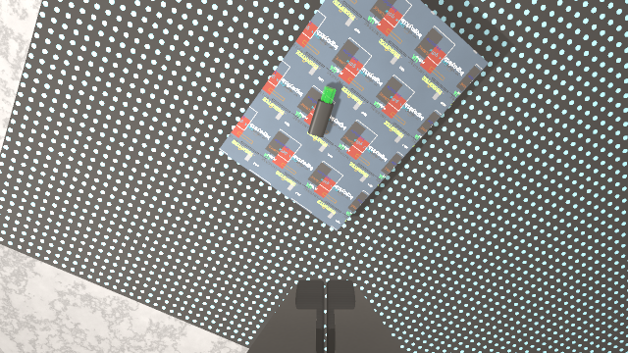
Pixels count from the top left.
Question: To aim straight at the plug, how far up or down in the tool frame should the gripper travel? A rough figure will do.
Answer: That's 0.04 m up, gripper frame.

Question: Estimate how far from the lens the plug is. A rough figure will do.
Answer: 0.39 m.

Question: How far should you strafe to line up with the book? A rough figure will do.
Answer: It's 0.05 m right.

